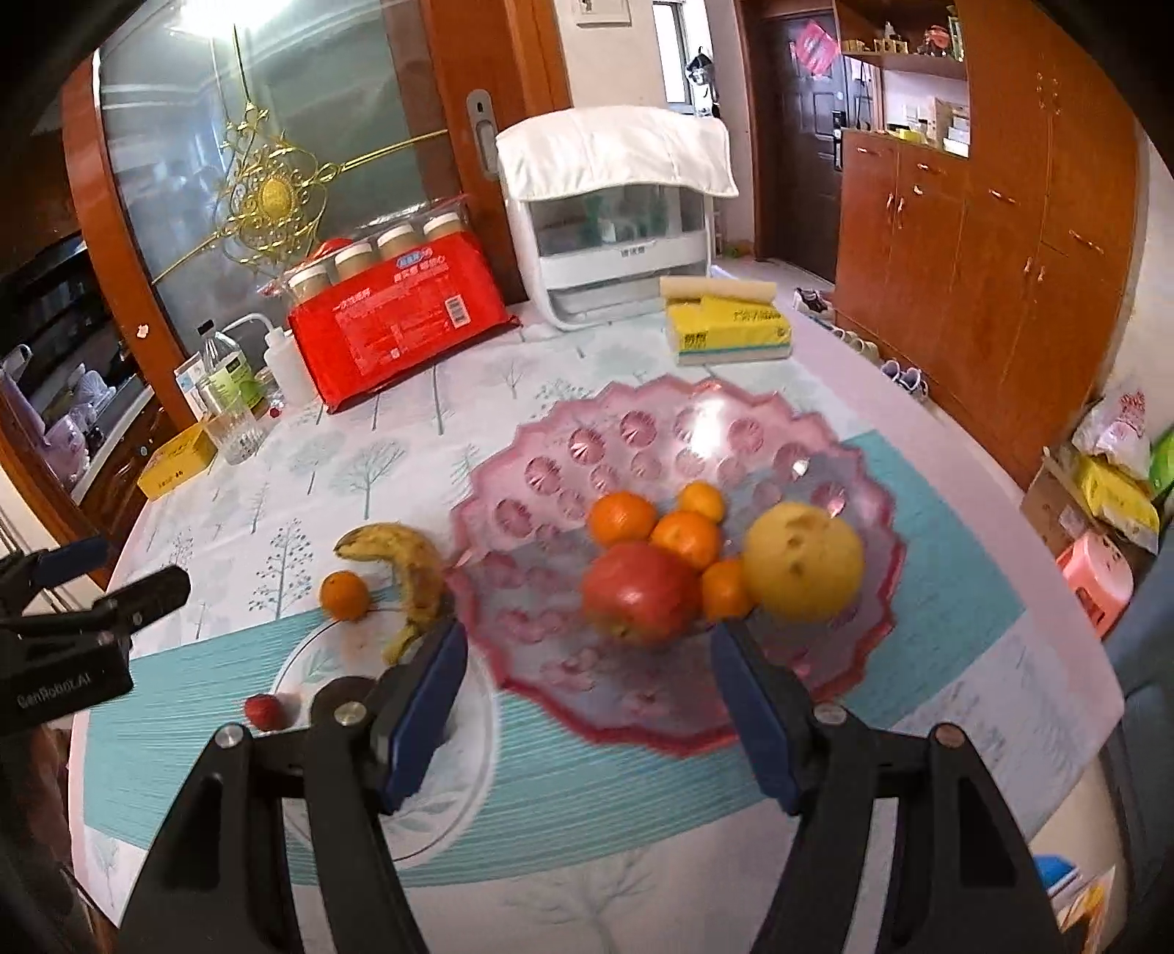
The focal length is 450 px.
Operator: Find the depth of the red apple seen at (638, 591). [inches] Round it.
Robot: The red apple seen at (638, 591) sits about 9 inches away.
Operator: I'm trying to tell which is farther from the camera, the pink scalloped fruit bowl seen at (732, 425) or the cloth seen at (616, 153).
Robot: The cloth, it's more distant.
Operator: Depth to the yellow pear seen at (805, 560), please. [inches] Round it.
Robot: It's roughly 8 inches from the lens.
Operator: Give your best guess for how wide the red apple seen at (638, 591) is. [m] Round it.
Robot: Around 0.07 metres across.
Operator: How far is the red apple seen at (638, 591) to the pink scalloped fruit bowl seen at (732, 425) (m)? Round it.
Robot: About 0.17 metres apart.
